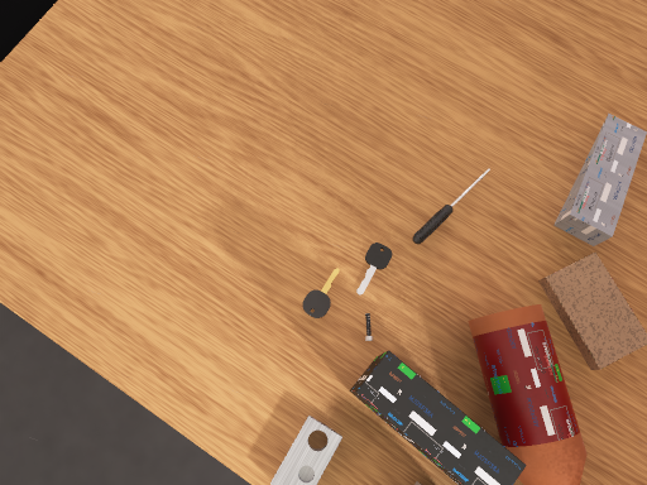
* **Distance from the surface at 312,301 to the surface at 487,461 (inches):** 9
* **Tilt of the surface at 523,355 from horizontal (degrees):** 9
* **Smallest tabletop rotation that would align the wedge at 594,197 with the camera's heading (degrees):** 28
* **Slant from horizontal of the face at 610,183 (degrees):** 15
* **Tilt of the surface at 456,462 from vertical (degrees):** 90
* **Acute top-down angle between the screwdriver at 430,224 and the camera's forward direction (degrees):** 44
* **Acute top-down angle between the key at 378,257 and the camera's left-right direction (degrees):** 62
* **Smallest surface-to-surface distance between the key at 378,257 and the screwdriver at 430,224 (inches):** 1
